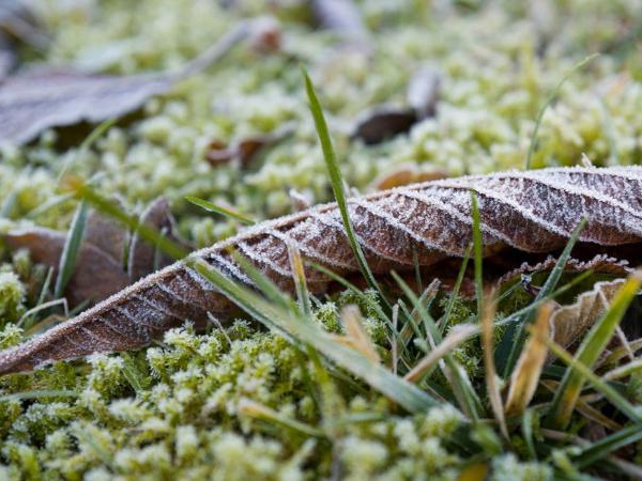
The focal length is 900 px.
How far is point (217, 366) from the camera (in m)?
0.128
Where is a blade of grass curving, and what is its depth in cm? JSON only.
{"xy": [320, 341], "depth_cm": 11.4}
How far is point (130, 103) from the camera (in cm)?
20.8
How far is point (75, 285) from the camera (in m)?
0.155
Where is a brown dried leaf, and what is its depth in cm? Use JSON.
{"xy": [427, 236], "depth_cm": 13.5}
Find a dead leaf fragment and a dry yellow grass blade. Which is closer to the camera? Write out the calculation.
Dead leaf fragment: at (87, 269), depth ~ 15.5 cm
Dry yellow grass blade: at (489, 357), depth ~ 11.5 cm
Compare the depths: 11.5 < 15.5
Closer: dry yellow grass blade
